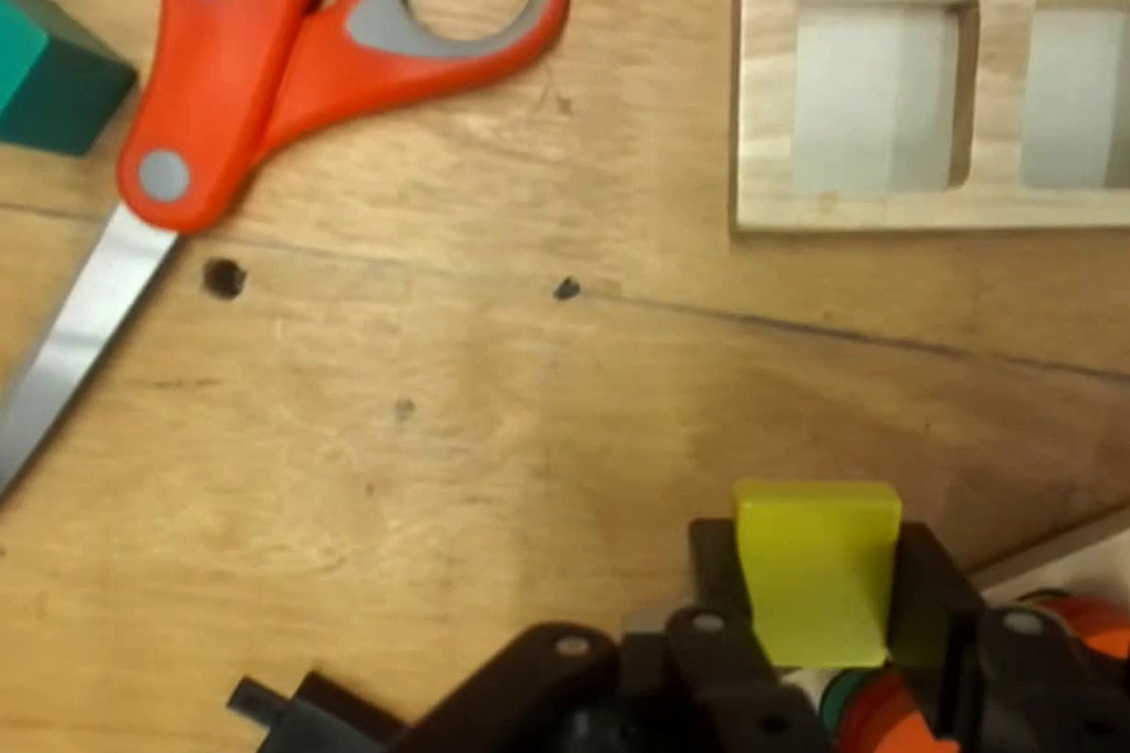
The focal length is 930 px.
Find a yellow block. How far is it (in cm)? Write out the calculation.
Pixel: (818, 527)
Edges: (816, 666), (818, 482)
Size in pixels = √((818 - 816)² + (666 - 482)²) = 184 px
Actual size ≈ 3.3 cm
Distance = focal length · actual size / size in pixels = 930 · 3.3 / 184 = 16.7 cm
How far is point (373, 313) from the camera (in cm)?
21.0
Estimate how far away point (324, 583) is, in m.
0.222
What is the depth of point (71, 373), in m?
0.204
